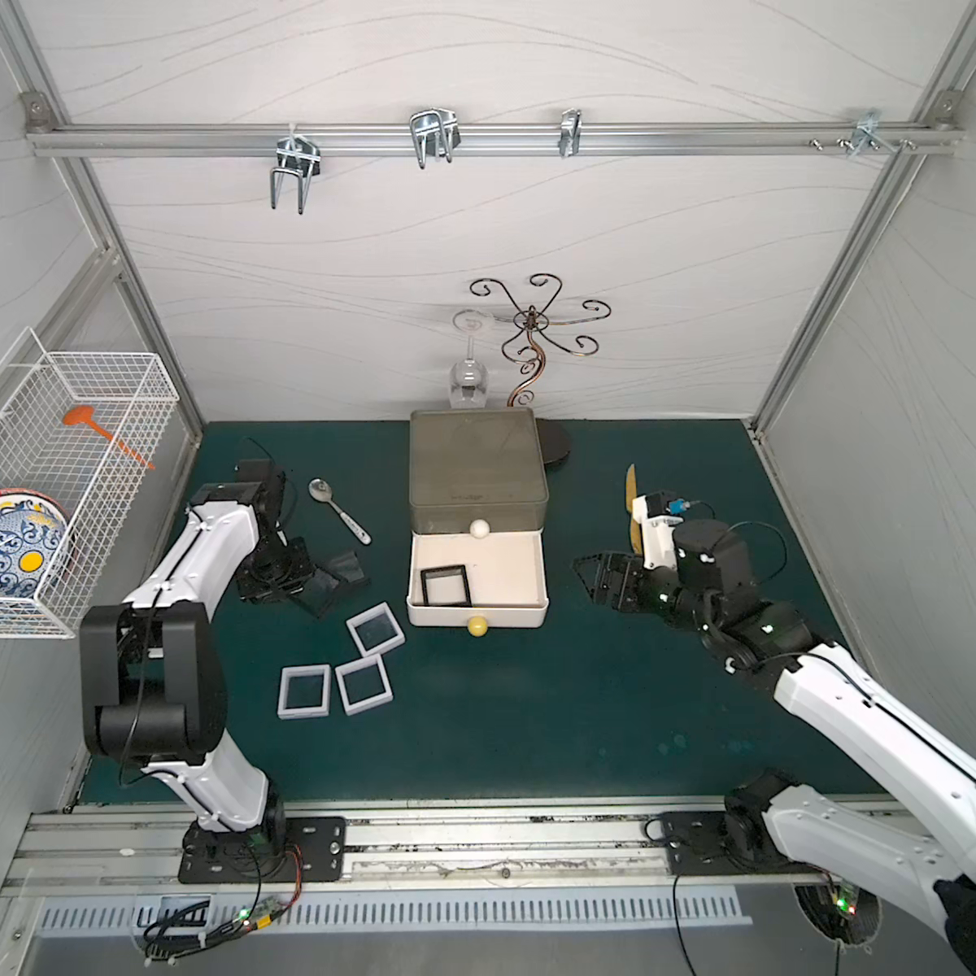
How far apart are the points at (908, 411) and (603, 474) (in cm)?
47.9
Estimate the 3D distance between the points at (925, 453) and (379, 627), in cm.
84.2
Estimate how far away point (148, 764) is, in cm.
50.1
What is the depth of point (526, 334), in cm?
96.4
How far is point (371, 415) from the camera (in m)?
1.23
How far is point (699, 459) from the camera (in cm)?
118.5
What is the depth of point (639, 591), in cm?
69.5
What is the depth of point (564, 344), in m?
0.89
